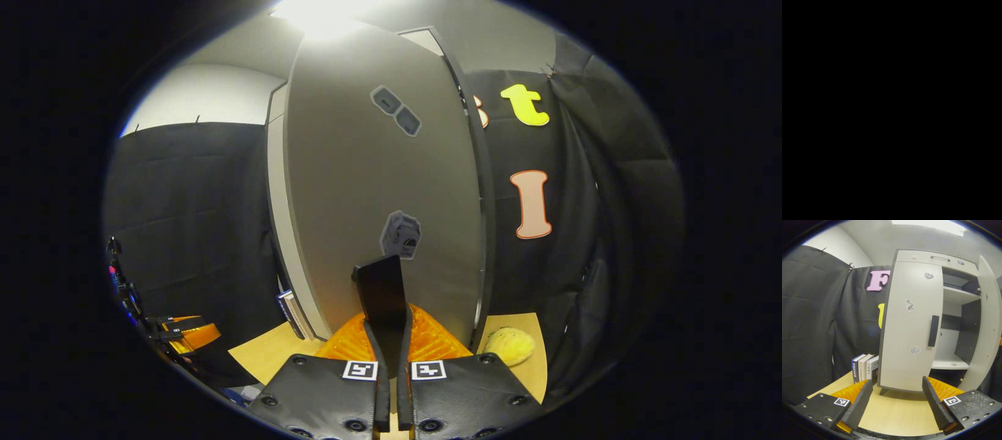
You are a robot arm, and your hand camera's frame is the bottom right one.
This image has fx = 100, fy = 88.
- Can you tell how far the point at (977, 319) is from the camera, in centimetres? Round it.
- It's about 43 centimetres away.
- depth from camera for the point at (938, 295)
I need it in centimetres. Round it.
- Roughly 42 centimetres.
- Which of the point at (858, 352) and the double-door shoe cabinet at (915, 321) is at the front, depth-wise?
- Going with the double-door shoe cabinet at (915, 321).
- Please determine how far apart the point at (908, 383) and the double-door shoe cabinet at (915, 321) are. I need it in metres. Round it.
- About 0.41 metres.
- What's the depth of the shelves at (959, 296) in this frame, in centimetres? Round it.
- Close to 49 centimetres.
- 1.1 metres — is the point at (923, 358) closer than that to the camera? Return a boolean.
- true
